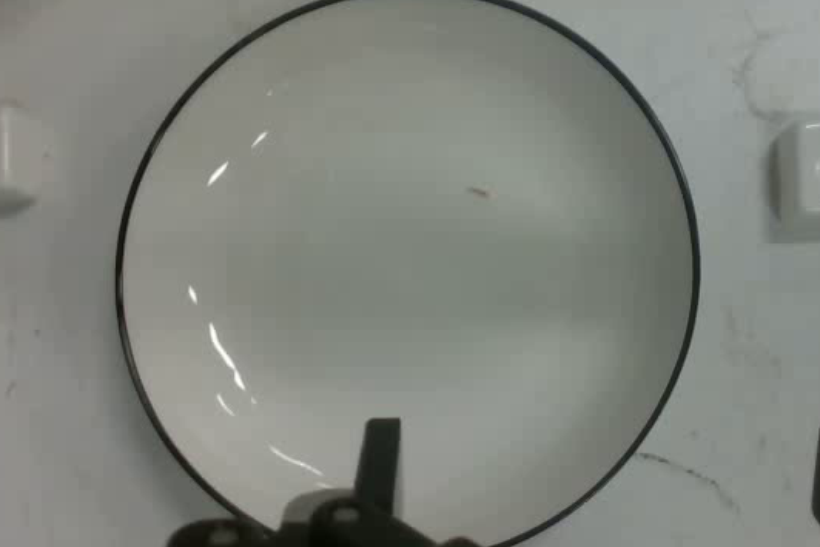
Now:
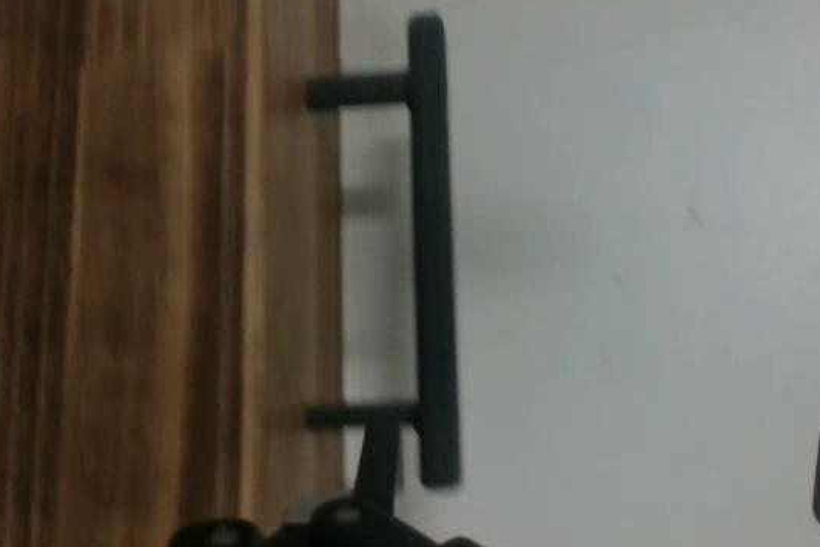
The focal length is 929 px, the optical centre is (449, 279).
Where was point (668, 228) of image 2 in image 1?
out of view
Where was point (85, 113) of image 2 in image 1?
out of view
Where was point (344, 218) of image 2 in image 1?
out of view
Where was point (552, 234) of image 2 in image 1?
out of view
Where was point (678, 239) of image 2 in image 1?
out of view
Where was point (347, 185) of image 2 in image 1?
out of view
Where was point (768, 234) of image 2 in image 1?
out of view
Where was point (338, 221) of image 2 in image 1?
out of view
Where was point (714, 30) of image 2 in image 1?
out of view
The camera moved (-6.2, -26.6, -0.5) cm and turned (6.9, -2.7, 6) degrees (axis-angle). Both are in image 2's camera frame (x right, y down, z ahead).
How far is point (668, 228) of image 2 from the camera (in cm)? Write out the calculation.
In image 1: out of view, so can't triangulate
Depth by eye ≈ 40.1 cm
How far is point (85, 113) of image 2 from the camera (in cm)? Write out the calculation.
In image 1: out of view, so can't triangulate
Depth by eye ≈ 29.6 cm
